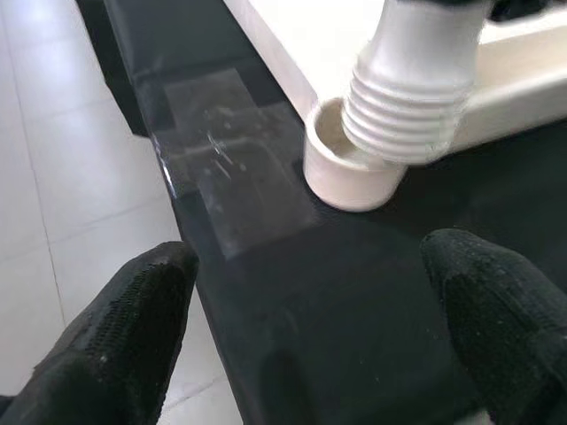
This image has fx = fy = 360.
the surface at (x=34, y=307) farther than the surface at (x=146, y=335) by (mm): 766
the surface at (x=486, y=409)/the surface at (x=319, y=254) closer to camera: surface at (x=486, y=409)
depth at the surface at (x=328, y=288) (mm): 203
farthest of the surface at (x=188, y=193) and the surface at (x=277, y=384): surface at (x=188, y=193)
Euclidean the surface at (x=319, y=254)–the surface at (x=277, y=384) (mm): 76
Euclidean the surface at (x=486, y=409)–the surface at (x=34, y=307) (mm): 1012
